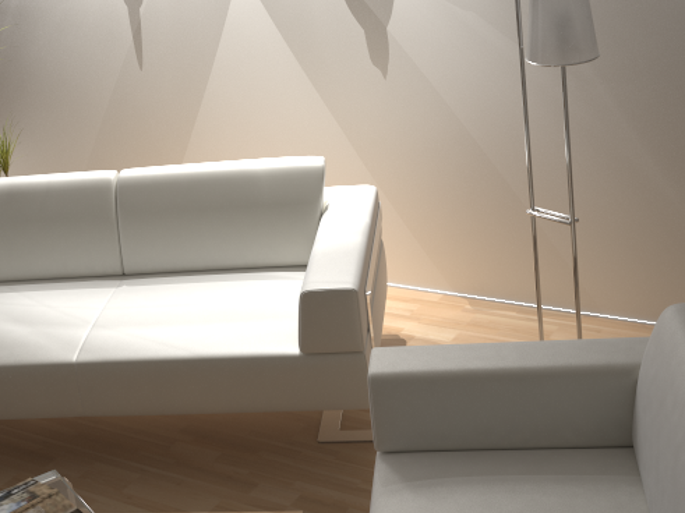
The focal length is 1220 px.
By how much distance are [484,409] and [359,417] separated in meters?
1.04

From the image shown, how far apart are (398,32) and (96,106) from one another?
1593mm

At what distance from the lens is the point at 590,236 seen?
4.38m

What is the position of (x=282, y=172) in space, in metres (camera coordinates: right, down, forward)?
(-0.20, -0.28, 4.11)

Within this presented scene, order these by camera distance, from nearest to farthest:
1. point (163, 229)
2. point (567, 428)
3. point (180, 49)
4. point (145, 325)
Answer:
point (567, 428) → point (145, 325) → point (163, 229) → point (180, 49)

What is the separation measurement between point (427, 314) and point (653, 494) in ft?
6.66

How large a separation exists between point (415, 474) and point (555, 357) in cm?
44

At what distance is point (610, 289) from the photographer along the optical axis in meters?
4.43

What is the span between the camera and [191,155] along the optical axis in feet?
17.0

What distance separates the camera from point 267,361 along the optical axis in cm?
363

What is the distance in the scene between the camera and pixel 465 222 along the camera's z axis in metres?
4.62

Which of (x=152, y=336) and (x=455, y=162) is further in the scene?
(x=455, y=162)

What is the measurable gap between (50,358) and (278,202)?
3.03ft

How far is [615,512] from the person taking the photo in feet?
9.02

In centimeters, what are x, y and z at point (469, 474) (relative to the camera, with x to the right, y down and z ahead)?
(29, 50, 293)

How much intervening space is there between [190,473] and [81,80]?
2232 mm

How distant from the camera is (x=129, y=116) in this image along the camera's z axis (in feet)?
17.3

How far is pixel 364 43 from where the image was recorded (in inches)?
178

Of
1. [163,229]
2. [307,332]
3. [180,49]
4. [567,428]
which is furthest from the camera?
[180,49]

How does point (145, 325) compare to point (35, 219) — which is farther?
point (35, 219)

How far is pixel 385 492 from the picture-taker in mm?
2914

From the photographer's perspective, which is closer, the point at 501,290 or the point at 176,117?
the point at 501,290

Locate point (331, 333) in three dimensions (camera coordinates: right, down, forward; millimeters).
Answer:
(-35, 219, 3565)
